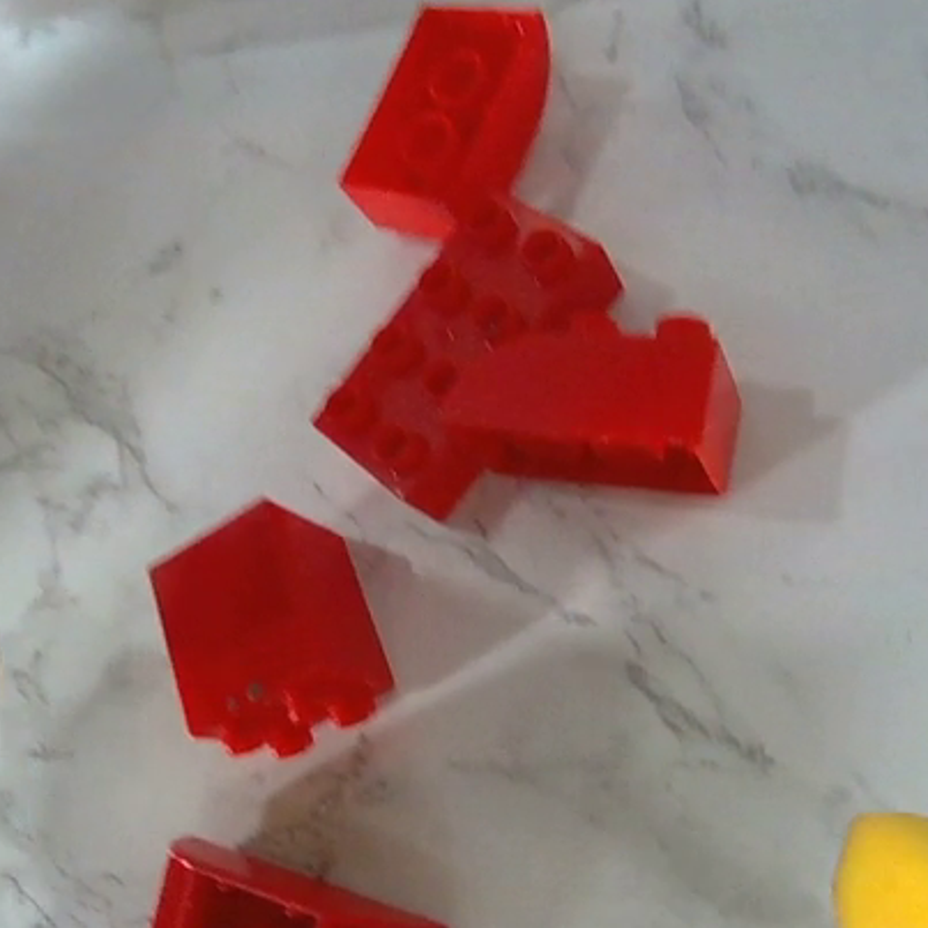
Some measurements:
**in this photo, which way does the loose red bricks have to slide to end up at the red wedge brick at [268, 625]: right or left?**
Left.

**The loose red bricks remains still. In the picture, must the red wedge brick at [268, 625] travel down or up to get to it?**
Up.

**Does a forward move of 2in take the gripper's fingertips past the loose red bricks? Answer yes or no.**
No.

